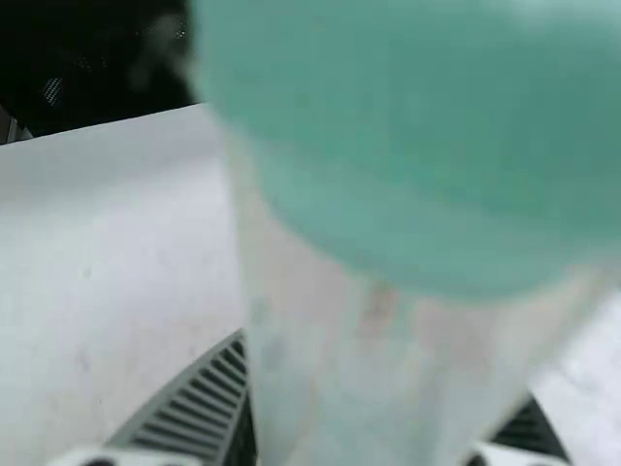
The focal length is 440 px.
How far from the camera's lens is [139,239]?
304 mm

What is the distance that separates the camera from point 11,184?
350 mm

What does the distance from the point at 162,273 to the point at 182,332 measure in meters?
0.049

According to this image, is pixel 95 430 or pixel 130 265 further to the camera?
pixel 130 265

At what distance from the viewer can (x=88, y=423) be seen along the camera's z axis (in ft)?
0.714

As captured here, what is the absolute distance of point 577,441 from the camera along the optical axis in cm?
20.6

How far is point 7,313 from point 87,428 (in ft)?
0.332

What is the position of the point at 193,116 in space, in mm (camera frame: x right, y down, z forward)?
(-110, -111, 413)

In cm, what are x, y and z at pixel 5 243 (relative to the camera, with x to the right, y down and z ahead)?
(-21.3, 0.6, 30.6)

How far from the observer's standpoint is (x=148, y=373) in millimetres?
235

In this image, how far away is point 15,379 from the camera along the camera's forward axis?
236 mm

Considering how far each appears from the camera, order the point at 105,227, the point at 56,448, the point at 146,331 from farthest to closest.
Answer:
the point at 105,227 > the point at 146,331 > the point at 56,448

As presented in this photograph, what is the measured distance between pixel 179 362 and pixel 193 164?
0.179 m

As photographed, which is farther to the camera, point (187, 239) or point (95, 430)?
point (187, 239)

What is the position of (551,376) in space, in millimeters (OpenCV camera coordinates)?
(121, 71, 220)

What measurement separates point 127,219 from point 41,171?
106 millimetres

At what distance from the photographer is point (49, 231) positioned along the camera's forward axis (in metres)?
0.312

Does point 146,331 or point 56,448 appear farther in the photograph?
point 146,331

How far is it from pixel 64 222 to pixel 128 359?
13.4 cm

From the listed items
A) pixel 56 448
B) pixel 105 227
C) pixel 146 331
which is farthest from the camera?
pixel 105 227

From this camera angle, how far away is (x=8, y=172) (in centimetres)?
36.2

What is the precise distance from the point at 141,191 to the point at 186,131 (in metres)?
0.084

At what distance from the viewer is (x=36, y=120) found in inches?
20.35
